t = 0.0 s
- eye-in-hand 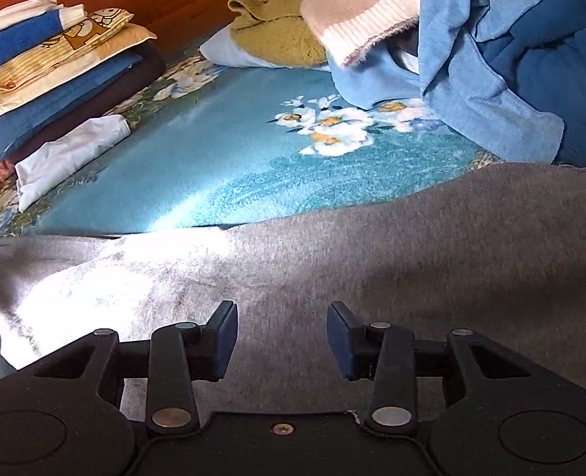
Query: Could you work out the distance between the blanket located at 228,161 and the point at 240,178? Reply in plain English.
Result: They're about 5.0 centimeters apart.
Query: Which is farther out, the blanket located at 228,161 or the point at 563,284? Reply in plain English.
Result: The blanket located at 228,161 is more distant.
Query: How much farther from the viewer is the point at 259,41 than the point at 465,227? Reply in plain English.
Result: About 36.7 centimeters further away.
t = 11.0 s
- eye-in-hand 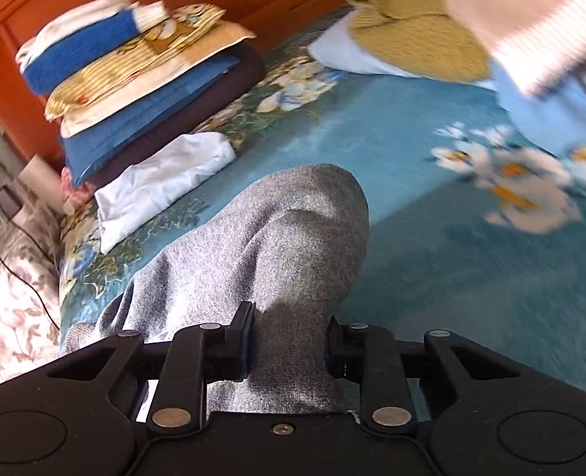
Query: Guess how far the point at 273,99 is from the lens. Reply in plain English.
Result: Close to 67.4 centimeters.
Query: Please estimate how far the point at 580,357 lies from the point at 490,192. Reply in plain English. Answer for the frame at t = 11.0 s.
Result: I'd say 16.6 centimeters.
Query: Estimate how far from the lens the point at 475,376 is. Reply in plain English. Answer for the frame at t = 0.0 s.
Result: It's 6.7 centimeters away.
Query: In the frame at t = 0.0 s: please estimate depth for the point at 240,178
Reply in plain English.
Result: I'd estimate 39.5 centimeters.
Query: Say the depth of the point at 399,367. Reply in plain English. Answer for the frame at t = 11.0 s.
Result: I'd estimate 7.6 centimeters.
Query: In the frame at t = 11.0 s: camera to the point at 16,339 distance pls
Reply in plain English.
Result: Its depth is about 55.1 centimeters.
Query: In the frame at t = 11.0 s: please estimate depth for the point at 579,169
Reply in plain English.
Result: Close to 24.8 centimeters.
